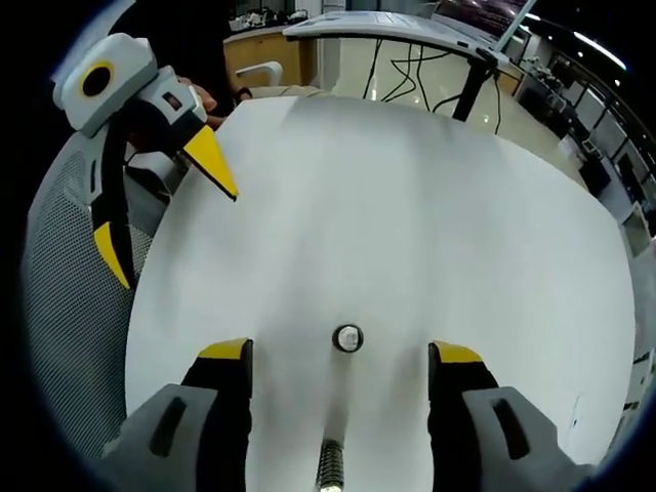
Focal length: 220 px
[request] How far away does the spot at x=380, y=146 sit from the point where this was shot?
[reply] Approximately 23.4 centimetres.
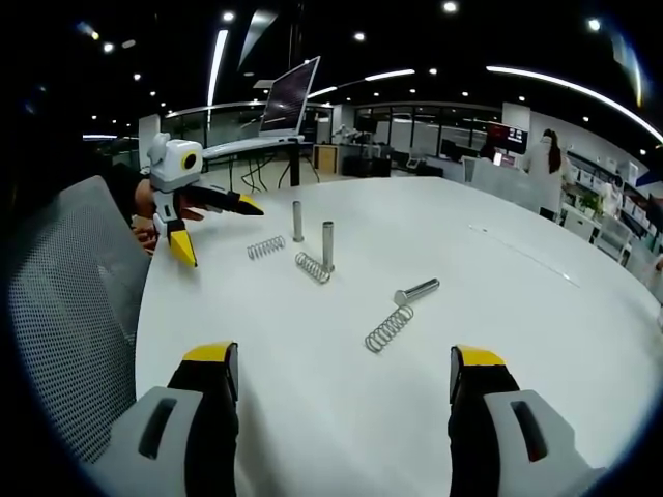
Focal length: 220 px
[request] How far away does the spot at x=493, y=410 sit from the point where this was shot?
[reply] Approximately 4.2 centimetres.
